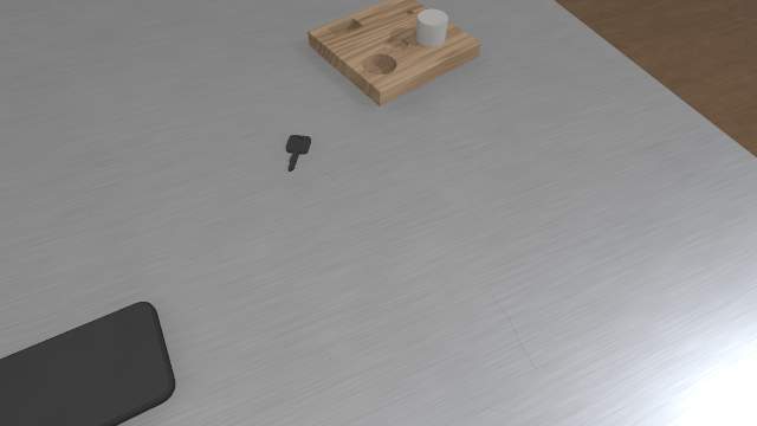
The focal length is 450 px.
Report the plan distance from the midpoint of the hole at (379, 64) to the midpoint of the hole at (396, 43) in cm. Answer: 4.0
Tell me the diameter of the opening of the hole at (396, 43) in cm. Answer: 2.5
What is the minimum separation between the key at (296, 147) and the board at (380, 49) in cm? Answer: 8.0
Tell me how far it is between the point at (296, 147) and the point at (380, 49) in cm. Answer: 15.2
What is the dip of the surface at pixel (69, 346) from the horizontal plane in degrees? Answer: 0
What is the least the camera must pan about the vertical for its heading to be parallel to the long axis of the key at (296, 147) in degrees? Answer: 7
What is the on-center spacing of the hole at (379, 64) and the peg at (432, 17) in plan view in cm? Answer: 7.3
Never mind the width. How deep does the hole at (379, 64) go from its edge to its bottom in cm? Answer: 1.3
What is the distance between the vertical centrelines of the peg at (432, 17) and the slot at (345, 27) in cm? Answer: 9.4
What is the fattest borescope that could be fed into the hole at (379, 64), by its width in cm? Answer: 3.5
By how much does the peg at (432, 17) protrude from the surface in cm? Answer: 2.4
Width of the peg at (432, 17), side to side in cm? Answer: 3.2
